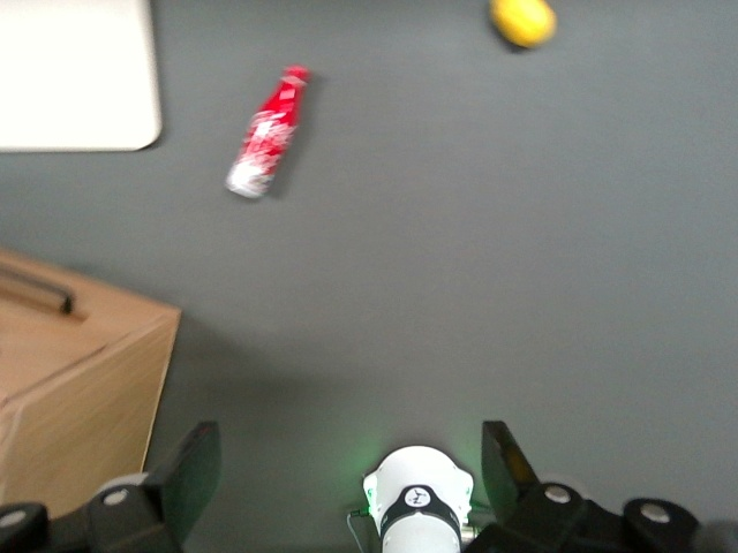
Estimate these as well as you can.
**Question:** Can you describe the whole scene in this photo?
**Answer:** A plain grey surface holds a red and white bottle lying on its side, a yellow rounded object near the top edge and a flat white object with a rounded corner at the top left. A wooden piece with a dark handle stands at the left. Black gripper fingers and a white device with green light are at the bottom.

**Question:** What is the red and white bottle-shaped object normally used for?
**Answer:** Holding a drink

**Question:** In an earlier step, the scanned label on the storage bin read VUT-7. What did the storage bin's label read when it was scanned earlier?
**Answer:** The storage bin's label read VUT-7.

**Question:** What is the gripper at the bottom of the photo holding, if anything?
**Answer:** Nothing

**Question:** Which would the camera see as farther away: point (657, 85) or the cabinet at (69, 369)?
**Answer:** Point (657, 85).

